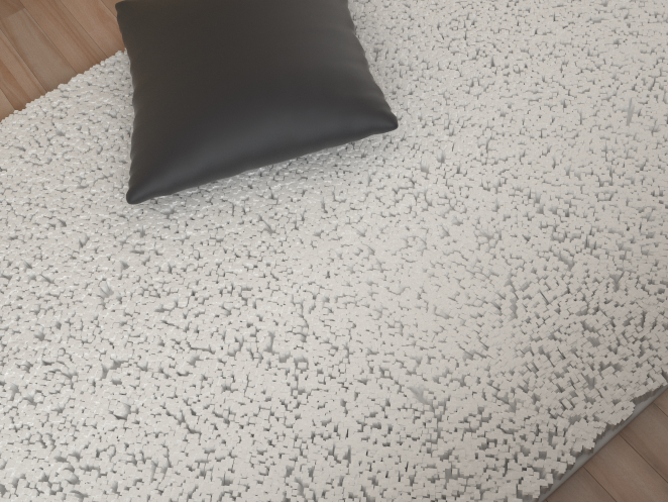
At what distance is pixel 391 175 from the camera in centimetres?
187

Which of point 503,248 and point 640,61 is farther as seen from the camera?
point 640,61

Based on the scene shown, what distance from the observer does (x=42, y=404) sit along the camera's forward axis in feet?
5.57

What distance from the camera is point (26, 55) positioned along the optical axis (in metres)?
2.25

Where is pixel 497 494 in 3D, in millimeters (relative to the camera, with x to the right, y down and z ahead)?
(265, 387, 1510)

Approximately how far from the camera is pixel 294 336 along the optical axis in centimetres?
170

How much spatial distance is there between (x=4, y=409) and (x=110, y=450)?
232 millimetres

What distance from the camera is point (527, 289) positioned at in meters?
1.70

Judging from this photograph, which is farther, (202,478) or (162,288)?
(162,288)

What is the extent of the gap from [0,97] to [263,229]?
830 millimetres

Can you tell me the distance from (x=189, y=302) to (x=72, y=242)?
0.31m

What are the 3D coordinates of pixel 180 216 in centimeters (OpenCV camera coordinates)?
(-32, -7, 188)

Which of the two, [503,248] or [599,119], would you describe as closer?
[503,248]

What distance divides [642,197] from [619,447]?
0.50 meters

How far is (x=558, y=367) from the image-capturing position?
5.28 ft

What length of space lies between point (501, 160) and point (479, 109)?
0.48ft

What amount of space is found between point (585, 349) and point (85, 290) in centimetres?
97

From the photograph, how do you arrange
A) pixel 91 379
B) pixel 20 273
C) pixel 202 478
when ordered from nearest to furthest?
pixel 202 478
pixel 91 379
pixel 20 273

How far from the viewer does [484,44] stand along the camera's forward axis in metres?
2.03

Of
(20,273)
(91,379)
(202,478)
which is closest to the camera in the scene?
(202,478)

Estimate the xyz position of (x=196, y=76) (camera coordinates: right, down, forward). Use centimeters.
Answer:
(-29, -37, 186)

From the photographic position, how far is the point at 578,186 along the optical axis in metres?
1.79

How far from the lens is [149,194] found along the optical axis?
1.83 meters
